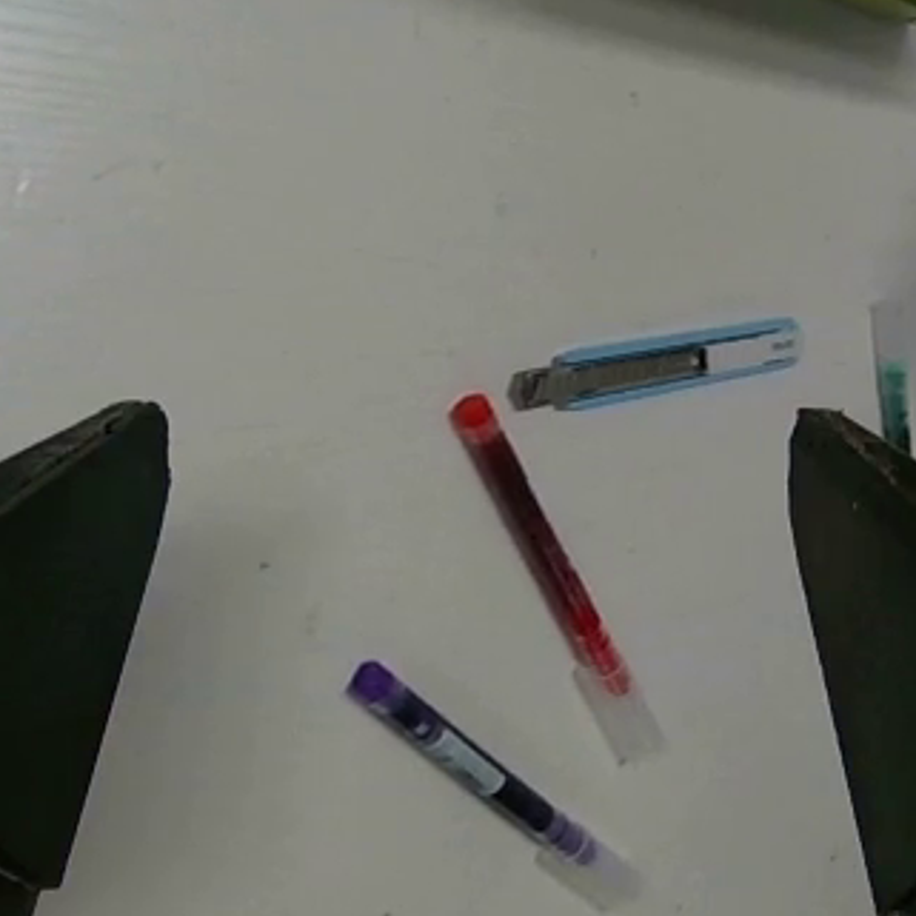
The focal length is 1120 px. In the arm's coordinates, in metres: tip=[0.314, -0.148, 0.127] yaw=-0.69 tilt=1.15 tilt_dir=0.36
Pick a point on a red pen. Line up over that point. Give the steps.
Red pen: pixel (606, 680)
Where the gripper would land: (72, 399)
Error right in the picture ≈ 0.169 m
Error up in the picture ≈ -0.093 m
Picture right, in the arm's axes = (cos(yaw), sin(yaw)) = (cos(-0.69), sin(-0.69)) = (0.771, -0.637)
Picture up, in the arm's axes = (-sin(yaw), cos(yaw)) = (0.637, 0.771)
Move = error right * picture right + error up * picture up = 0.169 * (0.771, -0.637) + (-0.093) * (0.637, 0.771) = (0.071, -0.179) m
Target = tip + move = (0.314, -0.148) + (0.071, -0.179) = (0.385, -0.327) m
Distance to move = sqrt(0.071^2 + (-0.179)^2) = 0.193 m
Lined up to begin with (within 0.02 m)? 0.193 >= 0.02, so no
